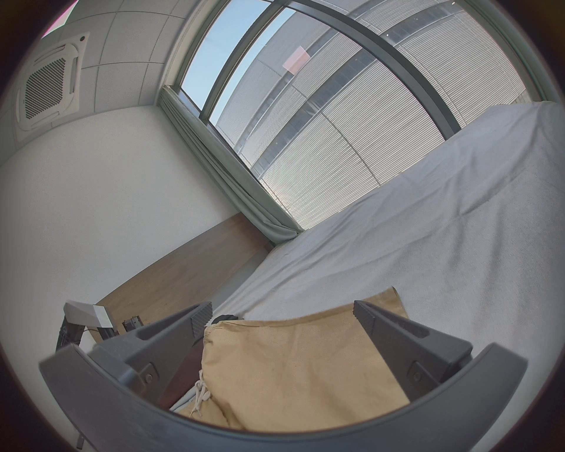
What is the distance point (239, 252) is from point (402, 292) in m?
1.160

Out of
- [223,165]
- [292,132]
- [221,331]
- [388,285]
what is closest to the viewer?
[388,285]

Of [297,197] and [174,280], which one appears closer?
[174,280]

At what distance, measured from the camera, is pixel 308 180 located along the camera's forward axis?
114.7cm

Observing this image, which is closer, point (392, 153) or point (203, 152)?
point (392, 153)

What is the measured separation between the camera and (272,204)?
1.257 meters

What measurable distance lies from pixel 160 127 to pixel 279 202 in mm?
1658

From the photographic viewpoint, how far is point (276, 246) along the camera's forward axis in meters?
1.391

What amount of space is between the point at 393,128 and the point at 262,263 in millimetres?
1326

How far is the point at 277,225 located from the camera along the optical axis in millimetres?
1268

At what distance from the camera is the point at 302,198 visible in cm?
123.1

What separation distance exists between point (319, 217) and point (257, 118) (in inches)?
40.78

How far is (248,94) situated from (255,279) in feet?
5.081

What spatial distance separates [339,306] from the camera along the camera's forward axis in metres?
0.263

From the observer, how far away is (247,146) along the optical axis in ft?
4.456

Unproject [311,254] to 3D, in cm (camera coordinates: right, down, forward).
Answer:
(13.1, 12.1, 65.0)

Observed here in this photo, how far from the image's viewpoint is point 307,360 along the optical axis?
192 millimetres

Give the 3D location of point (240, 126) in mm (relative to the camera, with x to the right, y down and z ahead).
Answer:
(-396, -958, 1285)

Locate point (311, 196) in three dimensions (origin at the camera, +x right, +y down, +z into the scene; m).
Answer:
(0.239, -0.236, 1.185)

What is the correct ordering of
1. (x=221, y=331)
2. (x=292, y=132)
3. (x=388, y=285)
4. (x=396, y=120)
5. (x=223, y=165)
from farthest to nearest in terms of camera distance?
(x=223, y=165) → (x=292, y=132) → (x=396, y=120) → (x=221, y=331) → (x=388, y=285)

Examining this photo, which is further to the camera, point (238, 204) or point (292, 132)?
point (238, 204)

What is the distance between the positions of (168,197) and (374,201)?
1.425m

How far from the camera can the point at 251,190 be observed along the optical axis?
49.57 inches
